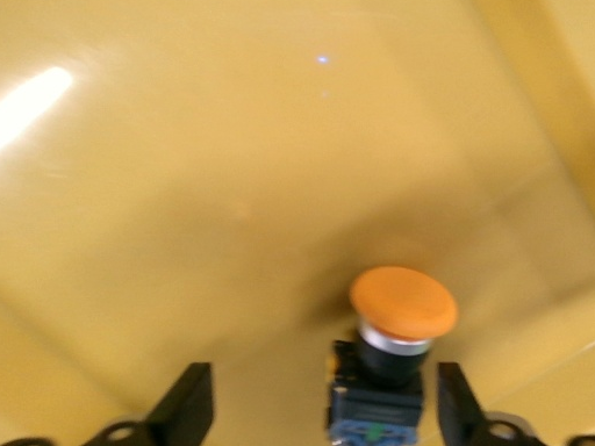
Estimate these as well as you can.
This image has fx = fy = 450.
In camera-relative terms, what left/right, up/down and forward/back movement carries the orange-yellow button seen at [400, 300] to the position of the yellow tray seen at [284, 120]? left by 42 mm / up by 65 mm / back by 3 mm
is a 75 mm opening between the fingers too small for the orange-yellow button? no
